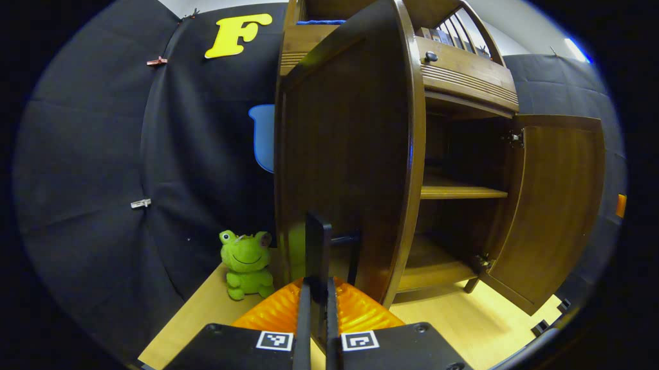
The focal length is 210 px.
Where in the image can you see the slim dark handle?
(317, 250)

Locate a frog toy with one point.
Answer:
[246,263]

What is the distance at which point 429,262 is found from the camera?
0.542m

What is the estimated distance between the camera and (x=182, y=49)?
561 mm

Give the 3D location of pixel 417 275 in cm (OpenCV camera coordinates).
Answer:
(24.8, 28.2, 48.1)

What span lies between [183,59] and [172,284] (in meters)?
1.234

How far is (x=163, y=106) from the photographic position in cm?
59.9

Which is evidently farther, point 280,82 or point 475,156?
point 475,156

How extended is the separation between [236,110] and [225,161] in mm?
239

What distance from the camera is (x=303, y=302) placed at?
9.6cm

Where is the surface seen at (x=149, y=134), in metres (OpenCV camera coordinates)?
(-0.734, -0.237, 0.579)

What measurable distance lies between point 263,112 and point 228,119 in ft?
0.499

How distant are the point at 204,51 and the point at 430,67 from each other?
0.919 m

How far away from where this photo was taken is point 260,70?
688mm

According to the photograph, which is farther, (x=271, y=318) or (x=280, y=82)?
(x=280, y=82)

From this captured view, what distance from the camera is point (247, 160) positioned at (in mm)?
771

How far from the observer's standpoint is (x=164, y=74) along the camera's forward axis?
557 millimetres

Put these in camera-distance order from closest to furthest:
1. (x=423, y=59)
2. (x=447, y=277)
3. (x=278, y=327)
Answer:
(x=278, y=327) → (x=423, y=59) → (x=447, y=277)

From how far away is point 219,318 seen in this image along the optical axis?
355 mm
